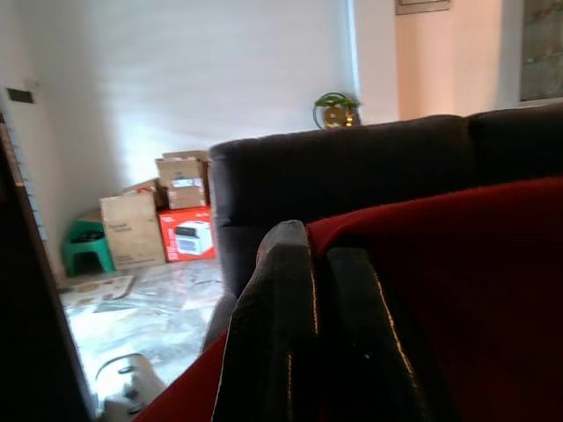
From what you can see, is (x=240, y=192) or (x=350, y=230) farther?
(x=240, y=192)

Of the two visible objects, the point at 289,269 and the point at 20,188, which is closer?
the point at 289,269

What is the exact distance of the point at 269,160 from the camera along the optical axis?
84.9 cm

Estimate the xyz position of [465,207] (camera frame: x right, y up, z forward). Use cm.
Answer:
(3.9, 0.1, 7.8)

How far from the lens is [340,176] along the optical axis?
857 millimetres

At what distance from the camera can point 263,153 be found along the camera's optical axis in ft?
2.794

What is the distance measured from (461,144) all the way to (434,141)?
74 mm

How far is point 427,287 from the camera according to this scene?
0.259ft

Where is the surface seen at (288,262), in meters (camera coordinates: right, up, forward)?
(0.000, -0.010, 0.068)

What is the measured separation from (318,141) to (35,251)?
78.8 cm

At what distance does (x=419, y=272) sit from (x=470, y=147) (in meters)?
0.941

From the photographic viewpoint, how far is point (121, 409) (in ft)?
3.179

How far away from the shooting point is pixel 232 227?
880 mm

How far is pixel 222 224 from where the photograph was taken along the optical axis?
0.893 m

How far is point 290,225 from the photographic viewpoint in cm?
8.2

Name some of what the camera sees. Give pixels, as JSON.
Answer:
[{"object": "green stool", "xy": [85, 246]}]
